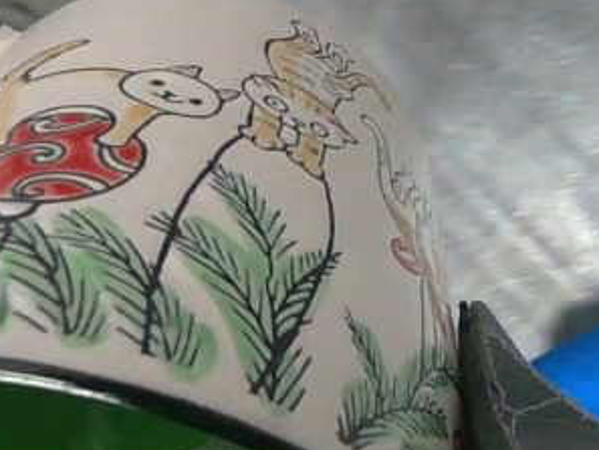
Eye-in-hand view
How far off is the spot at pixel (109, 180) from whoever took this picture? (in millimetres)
94
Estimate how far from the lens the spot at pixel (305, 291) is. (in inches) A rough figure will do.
4
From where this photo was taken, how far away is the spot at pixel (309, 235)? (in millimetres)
101
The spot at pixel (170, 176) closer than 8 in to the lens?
yes
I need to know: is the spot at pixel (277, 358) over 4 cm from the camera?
yes
